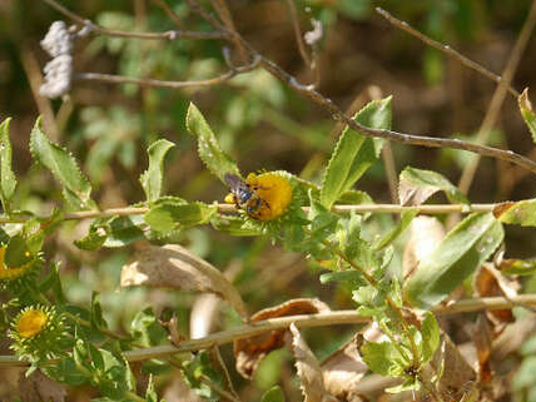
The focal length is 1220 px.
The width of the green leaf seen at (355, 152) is 1.0 cm.
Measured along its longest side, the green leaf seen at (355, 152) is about 3.1 cm.
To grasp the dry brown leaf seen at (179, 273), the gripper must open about 1.0 cm.
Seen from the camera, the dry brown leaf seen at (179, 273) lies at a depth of 31.3 cm.
